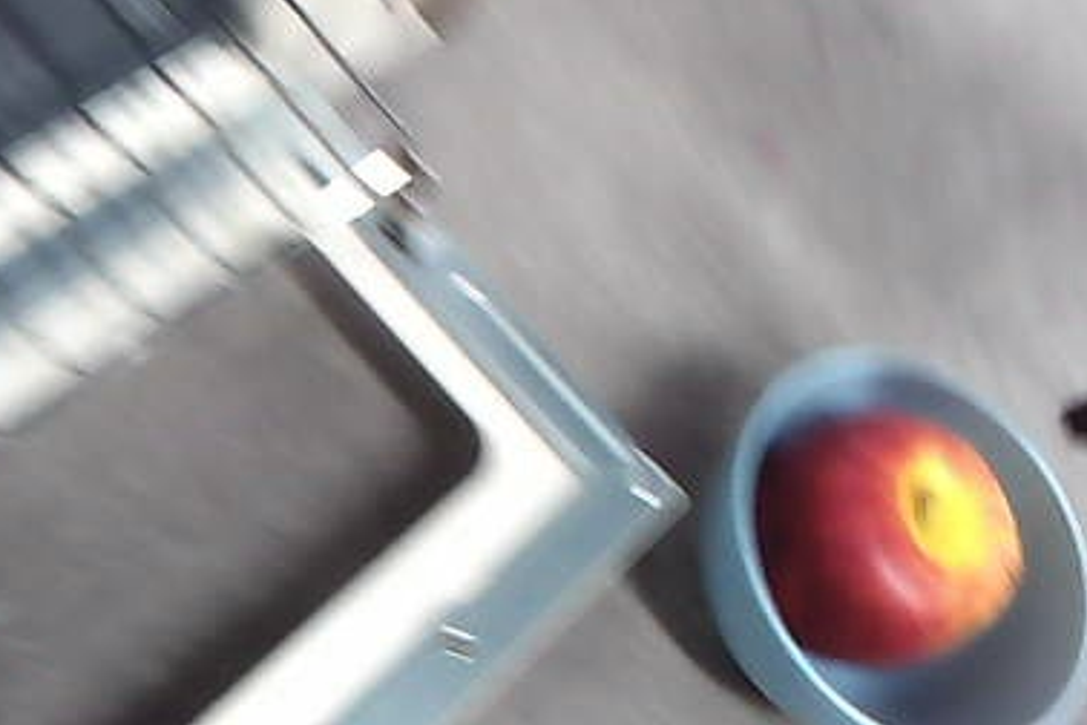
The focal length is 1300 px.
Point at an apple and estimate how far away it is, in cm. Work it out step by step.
Pixel: (890, 542)
Edges: (857, 415), (919, 661)
Size in the image = sqrt((919 - 857)^2 + (661 - 415)^2) = 254 px
Real size: about 7.3 cm
Depth = focal length * real size / size in the image = 1300 * 7.3 / 254 = 37.4 cm
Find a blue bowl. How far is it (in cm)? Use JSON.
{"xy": [993, 700], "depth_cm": 38.6}
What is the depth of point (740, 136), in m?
0.487
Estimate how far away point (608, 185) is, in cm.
45.8
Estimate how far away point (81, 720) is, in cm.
33.9
